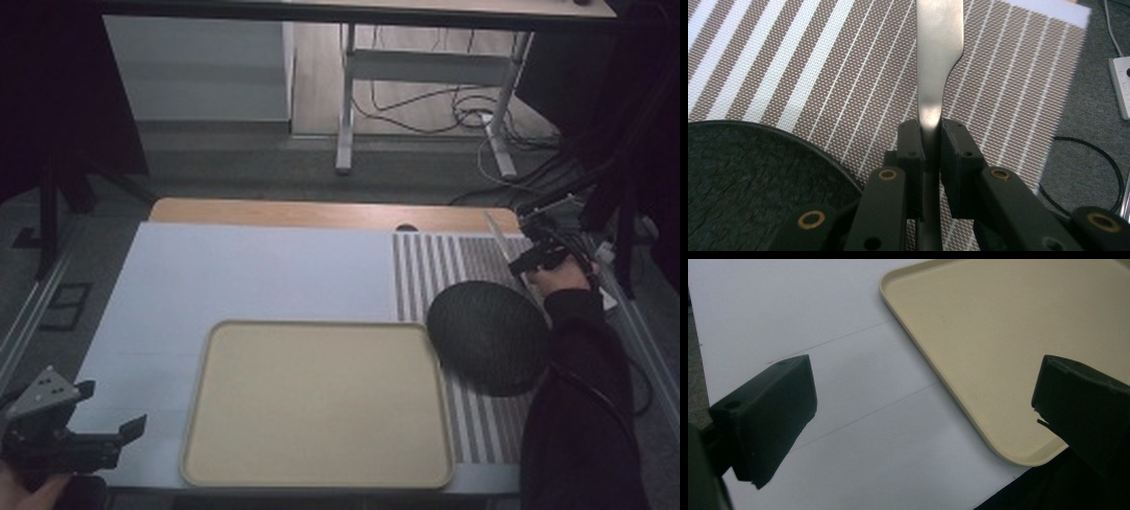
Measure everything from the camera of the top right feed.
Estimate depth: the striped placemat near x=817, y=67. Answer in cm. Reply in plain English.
Seen from the camera, the striped placemat near x=817, y=67 lies at a depth of 15.0 cm.
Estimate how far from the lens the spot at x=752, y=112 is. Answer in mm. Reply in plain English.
From the viewpoint of this photo, the spot at x=752, y=112 is 147 mm away.
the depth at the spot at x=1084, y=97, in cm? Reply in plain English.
The z-distance from the camera to the spot at x=1084, y=97 is 91.8 cm.
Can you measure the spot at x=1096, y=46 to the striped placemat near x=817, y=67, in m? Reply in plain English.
Taking depth into account, the spot at x=1096, y=46 and the striped placemat near x=817, y=67 are 1.232 m apart.
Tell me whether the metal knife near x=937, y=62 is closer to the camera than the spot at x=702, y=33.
Yes.
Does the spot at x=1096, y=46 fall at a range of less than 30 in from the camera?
No.
